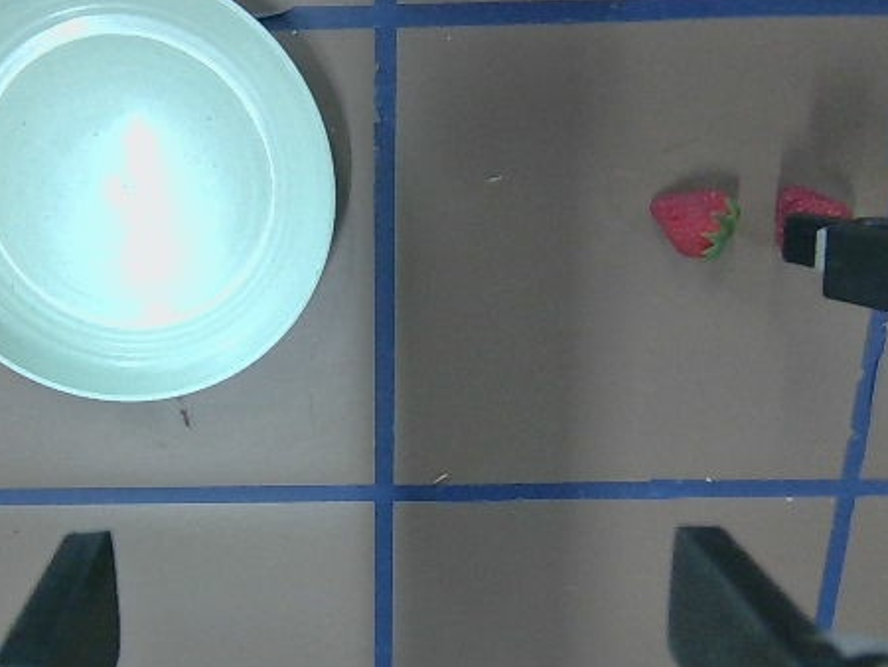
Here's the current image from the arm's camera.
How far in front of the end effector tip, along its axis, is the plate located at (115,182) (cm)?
27.9

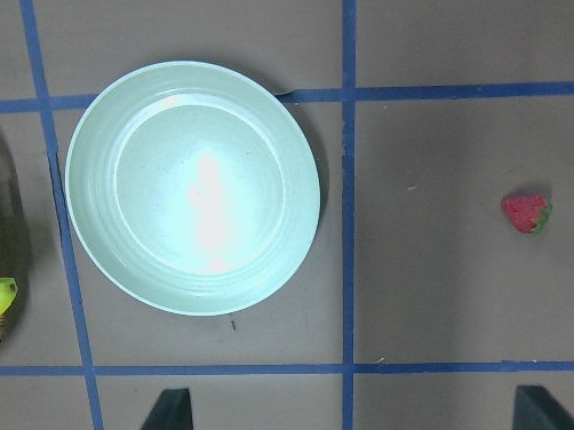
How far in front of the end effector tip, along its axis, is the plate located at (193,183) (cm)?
28.2

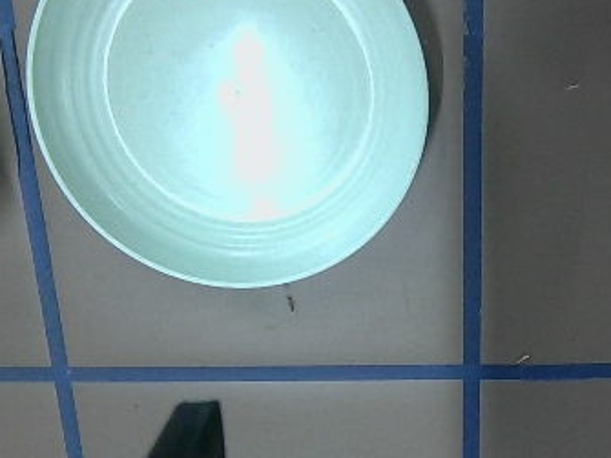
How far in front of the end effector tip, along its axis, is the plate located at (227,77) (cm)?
28.6

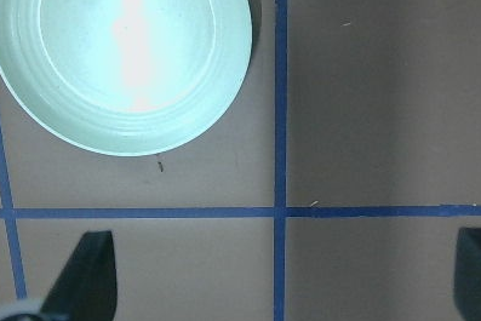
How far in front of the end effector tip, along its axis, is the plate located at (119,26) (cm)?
29.0

